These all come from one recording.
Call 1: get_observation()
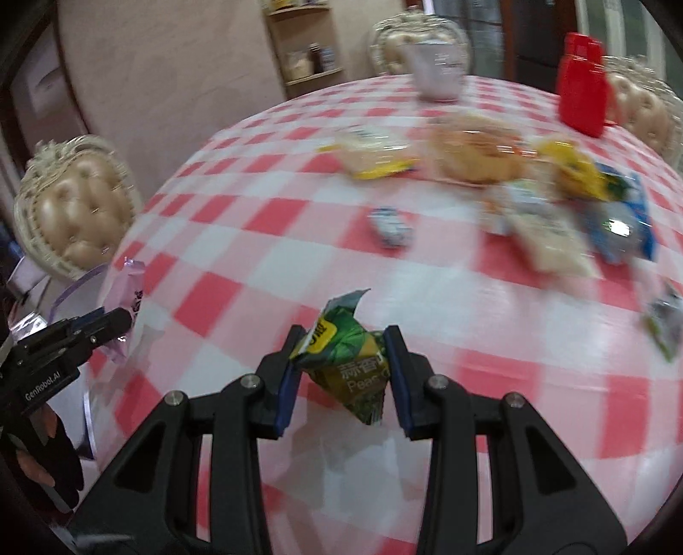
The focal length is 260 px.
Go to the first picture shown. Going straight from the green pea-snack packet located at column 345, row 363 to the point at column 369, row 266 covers 0.11 m.
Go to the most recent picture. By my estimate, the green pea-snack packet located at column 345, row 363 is 0.09 m from the camera.
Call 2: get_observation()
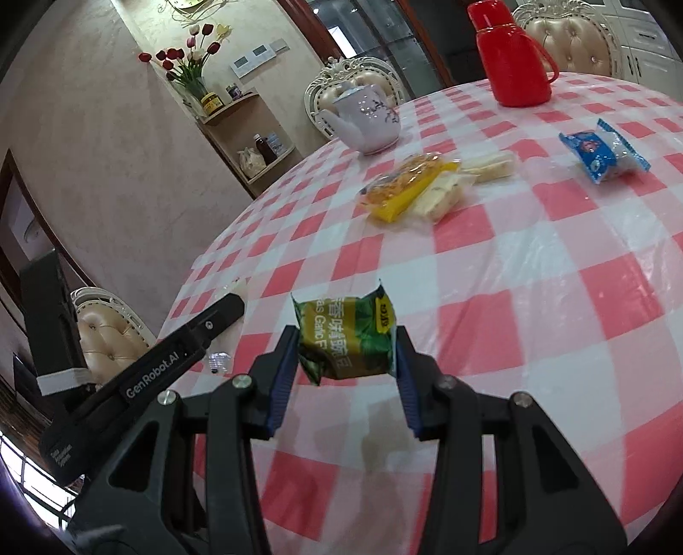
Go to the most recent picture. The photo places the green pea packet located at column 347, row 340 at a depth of 0.11 m.
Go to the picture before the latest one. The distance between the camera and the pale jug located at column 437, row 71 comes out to 0.39 m.
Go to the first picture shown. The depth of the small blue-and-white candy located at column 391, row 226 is 0.20 m.
